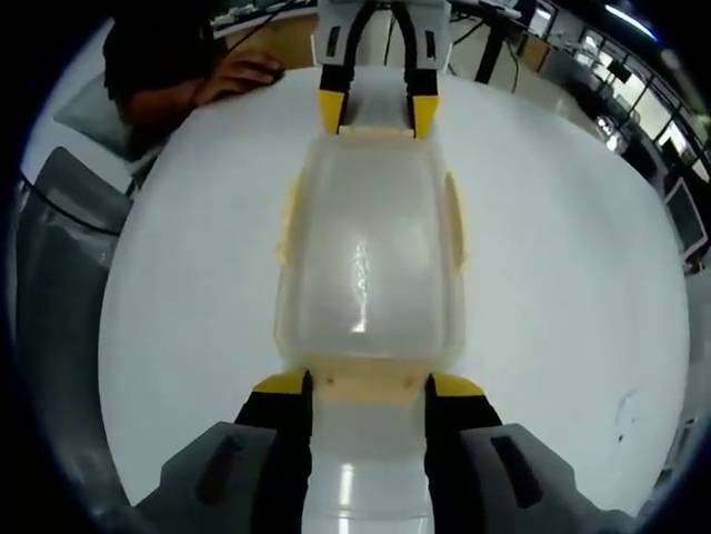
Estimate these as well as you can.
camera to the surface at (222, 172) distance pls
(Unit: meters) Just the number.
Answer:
0.17
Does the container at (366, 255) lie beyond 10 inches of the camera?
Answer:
No
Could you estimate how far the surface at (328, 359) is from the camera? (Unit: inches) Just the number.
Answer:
5
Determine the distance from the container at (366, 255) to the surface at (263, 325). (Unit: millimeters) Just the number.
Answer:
76
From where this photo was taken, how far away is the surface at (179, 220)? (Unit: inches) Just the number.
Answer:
6
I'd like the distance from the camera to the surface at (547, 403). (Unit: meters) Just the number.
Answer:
0.11
